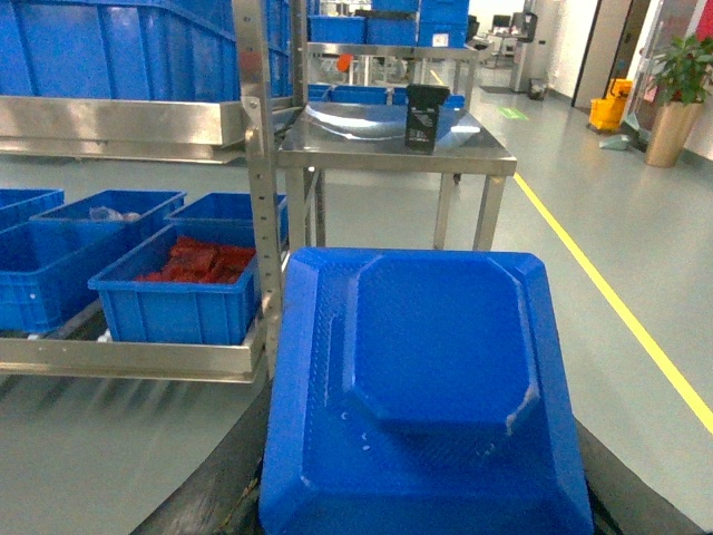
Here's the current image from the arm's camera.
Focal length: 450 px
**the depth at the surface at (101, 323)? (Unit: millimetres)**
~1187 mm.

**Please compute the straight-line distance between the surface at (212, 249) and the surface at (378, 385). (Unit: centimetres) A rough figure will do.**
~140 cm.

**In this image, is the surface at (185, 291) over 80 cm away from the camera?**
Yes.

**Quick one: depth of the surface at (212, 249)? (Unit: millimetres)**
~1376 mm.

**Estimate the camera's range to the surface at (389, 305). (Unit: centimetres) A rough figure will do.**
~7 cm.

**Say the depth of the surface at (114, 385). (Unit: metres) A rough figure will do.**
~1.44 m.

